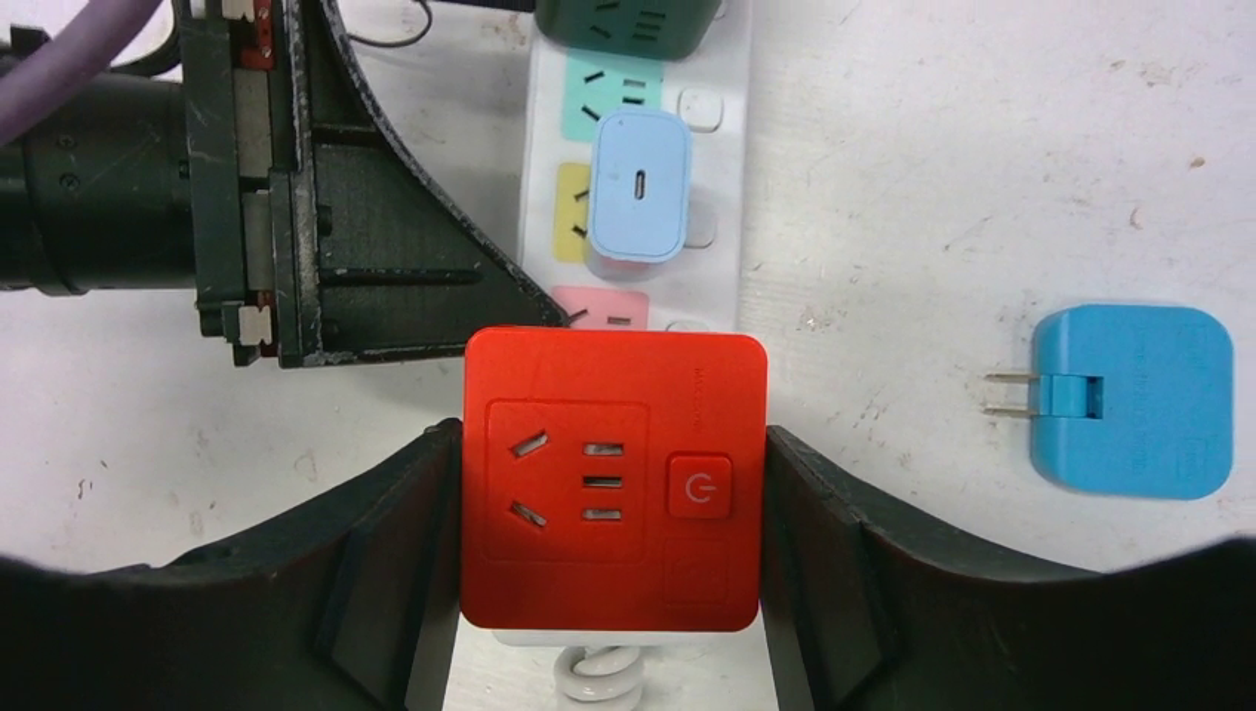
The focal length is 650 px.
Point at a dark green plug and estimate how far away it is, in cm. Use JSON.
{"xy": [673, 30], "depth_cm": 20.0}
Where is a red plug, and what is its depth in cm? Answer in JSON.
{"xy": [616, 415], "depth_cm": 12.3}
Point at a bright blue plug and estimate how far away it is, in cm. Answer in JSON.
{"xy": [1132, 388], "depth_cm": 21.5}
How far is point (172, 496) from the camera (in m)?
0.286
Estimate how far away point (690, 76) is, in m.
0.227
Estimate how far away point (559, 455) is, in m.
0.123
